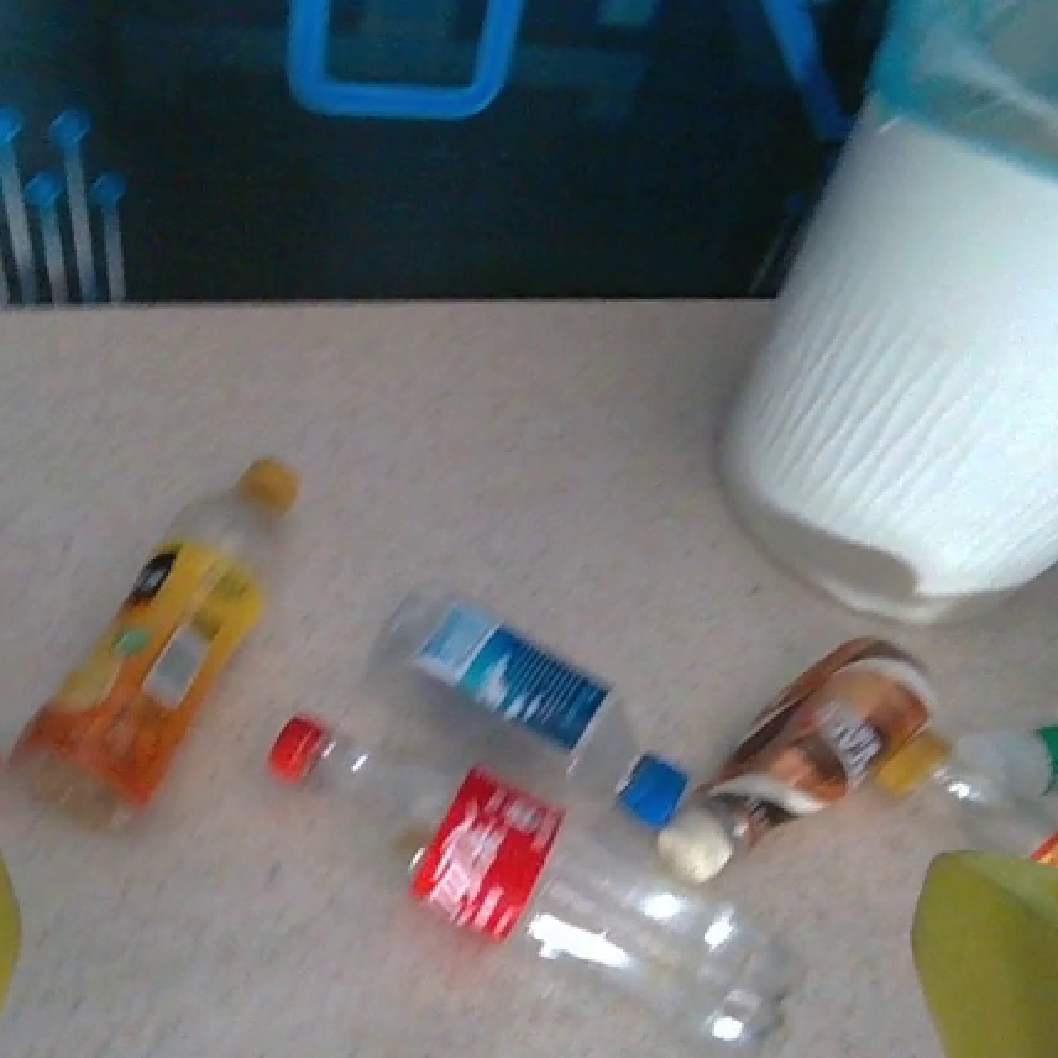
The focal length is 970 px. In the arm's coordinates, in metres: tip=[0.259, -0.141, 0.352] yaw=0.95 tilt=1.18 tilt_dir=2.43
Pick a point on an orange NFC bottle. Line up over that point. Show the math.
Orange NFC bottle: at (92, 757)
Where the gripper would land: below the picture
Error right in the picture ≈ -0.094 m
Error up in the picture ≈ 0.152 m
Picture right, in the arm's axes = (cos(yaw), sin(yaw)) = (cos(0.95), sin(0.95)) = (0.582, 0.813)
Picture up, in the arm's axes = (-sin(yaw), cos(yaw)) = (-0.813, 0.582)
Move = error right × picture right + error up × picture up = -0.094 × (0.582, 0.813) + 0.152 × (-0.813, 0.582) = (-0.178, 0.012) m
New position = tip + move = (0.259, -0.141) + (-0.178, 0.012) = (0.081, -0.129) m
Length of the move = √((-0.178)² + 0.012²) = 0.178 m
Lined up before the move (within 0.02 m)? 0.178 ≥ 0.02, so no
